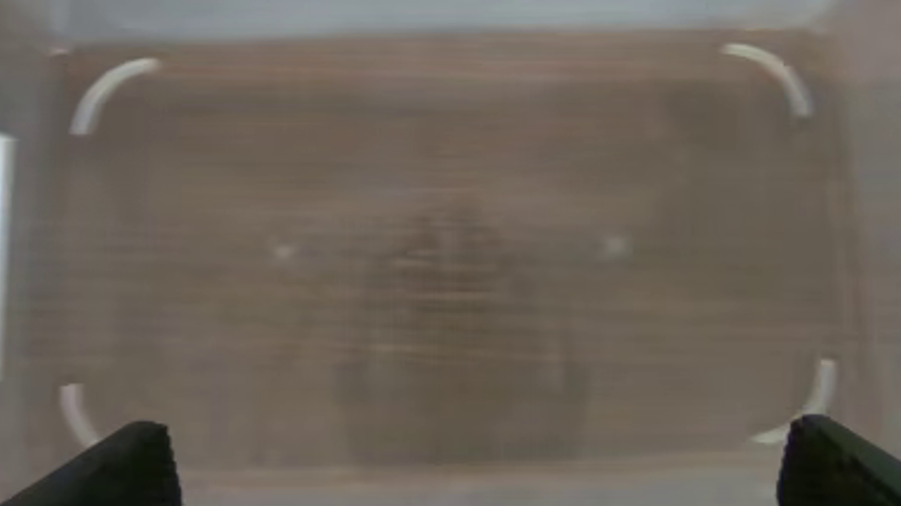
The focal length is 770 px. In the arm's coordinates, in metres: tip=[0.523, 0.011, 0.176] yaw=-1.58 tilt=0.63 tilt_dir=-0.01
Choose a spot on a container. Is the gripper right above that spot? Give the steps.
Container: pixel (464, 172)
Going straight down, the gripper lands at: (479, 373)
Error right in the picture ≈ -0.007 m
Error up in the picture ≈ 0.073 m
Picture right, in the arm's axes = (cos(yaw), sin(yaw)) = (cos(-1.58), sin(-1.58)) = (-0.009, -1.000)
Picture up, in the arm's axes = (-sin(yaw), cos(yaw)) = (1.000, -0.009)
Move = error right · picture right + error up · picture up = -0.007 · (-0.009, -1.000) + 0.073 · (1.000, -0.009) = (0.073, 0.006) m
Goal = tip + move = (0.523, 0.011) + (0.073, 0.006) = (0.596, 0.017) m
Length of the move = √(0.073² + 0.006²) = 0.073 m
Lined up (within 0.02 m)? 0.073 ≥ 0.02, so no
